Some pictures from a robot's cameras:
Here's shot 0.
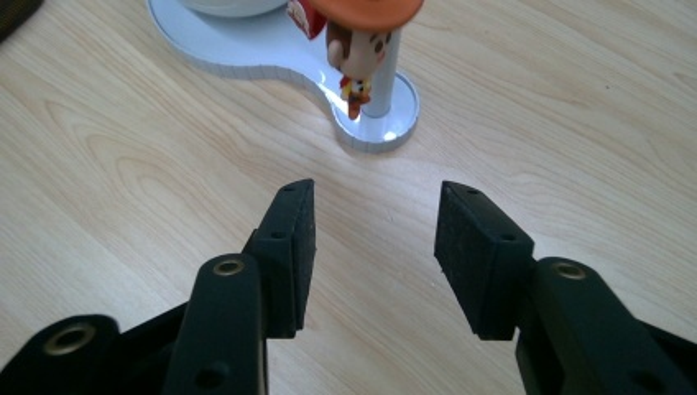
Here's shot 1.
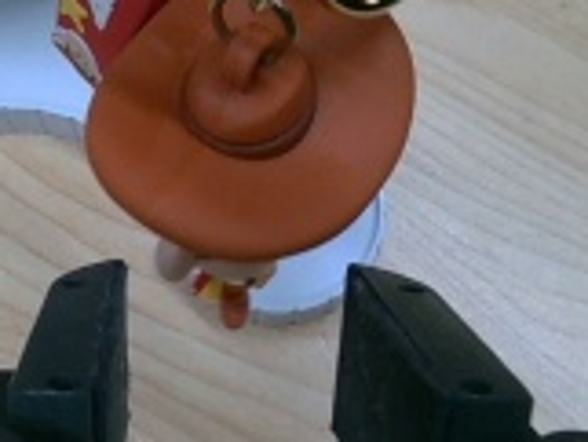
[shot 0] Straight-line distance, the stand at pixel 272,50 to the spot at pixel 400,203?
5.5 inches
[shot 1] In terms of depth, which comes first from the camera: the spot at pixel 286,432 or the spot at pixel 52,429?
the spot at pixel 52,429
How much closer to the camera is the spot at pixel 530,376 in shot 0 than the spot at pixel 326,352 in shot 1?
6.1 inches
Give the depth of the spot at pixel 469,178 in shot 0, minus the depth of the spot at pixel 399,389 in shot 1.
5.8 inches
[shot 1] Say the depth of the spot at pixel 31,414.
2.9 inches
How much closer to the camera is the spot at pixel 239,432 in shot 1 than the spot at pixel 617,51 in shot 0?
2.0 inches
